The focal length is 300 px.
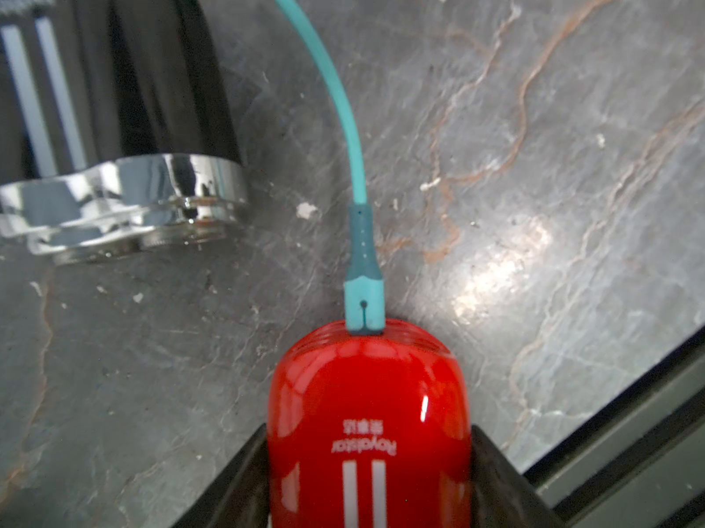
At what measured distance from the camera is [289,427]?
68 millimetres

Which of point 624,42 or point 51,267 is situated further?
point 51,267

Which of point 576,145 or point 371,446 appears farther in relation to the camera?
point 576,145

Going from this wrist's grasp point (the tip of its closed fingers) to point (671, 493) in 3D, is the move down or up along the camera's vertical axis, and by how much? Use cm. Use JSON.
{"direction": "down", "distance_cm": 2.4}

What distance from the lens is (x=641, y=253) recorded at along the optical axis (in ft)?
0.291

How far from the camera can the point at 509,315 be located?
0.310ft

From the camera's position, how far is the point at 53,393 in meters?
0.110

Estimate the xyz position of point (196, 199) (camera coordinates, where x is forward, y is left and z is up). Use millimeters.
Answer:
(69, 35, 14)

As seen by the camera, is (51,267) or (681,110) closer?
(681,110)

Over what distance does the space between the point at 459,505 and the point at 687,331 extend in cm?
9.5

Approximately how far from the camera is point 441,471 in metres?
0.064

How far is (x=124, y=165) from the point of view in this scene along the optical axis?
0.209ft

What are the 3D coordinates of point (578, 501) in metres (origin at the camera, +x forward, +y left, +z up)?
(0.100, -0.081, -0.080)

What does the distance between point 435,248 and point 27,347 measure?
0.470ft

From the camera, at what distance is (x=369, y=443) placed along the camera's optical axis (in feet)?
0.210

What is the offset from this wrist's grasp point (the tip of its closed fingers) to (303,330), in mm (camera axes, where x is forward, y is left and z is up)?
(6, 22, 30)

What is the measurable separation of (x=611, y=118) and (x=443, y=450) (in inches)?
3.99

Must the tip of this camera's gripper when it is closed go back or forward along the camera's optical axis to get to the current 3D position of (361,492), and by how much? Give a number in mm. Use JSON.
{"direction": "back", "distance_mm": 31}

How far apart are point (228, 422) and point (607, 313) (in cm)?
13.4

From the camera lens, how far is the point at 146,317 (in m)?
0.104

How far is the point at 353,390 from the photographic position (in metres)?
0.066

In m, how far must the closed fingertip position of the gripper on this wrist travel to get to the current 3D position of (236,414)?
0.048

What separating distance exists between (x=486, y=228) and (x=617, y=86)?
54 mm

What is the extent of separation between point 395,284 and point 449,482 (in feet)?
0.168

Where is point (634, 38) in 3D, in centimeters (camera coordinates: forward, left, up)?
(8.2, -8.3, 6.2)
